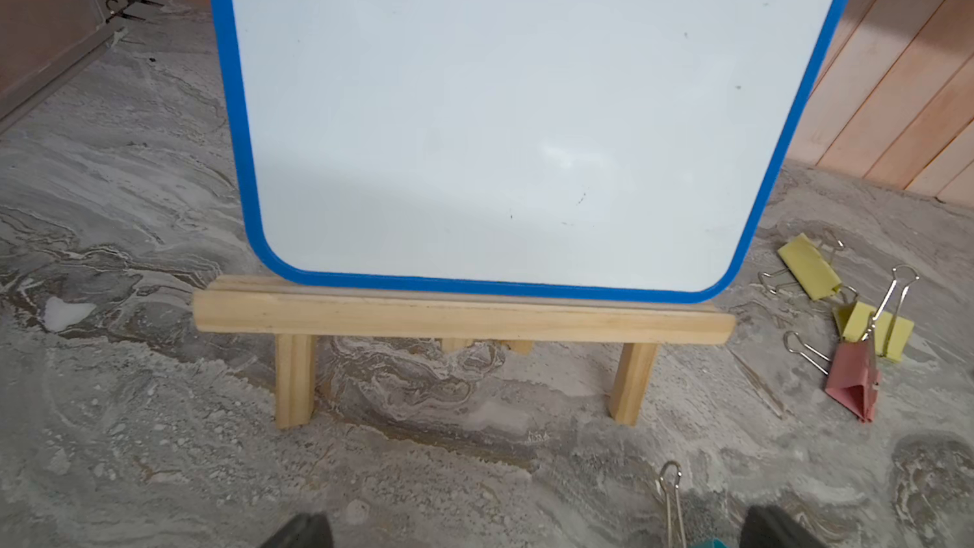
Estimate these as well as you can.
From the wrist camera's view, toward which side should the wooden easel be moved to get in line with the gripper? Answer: right
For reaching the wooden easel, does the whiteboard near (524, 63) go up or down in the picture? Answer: down
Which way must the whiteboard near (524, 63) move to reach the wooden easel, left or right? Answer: left
